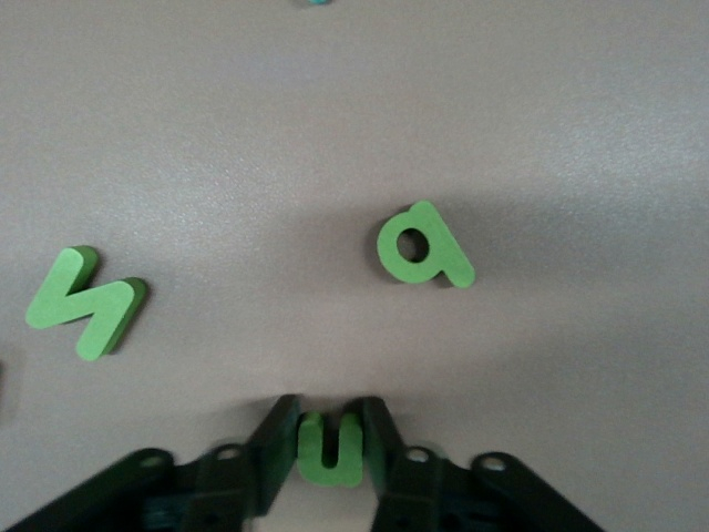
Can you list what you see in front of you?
Foam-like letter shapes, black gripper fingers, a pale surface

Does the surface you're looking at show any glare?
Yes, there are soft, shiny patches of reflected light on it.

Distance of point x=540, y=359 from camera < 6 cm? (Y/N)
N.

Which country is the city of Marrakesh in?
Morocco

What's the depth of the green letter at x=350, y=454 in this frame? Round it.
15 cm.

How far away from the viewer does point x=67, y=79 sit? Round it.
15 cm.

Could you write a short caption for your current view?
A black gripper reaches toward craft letters scattered on a plain, pale surface.

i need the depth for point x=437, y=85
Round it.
14 cm.

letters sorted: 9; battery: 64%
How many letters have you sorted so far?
I have sorted 9 letters so far.

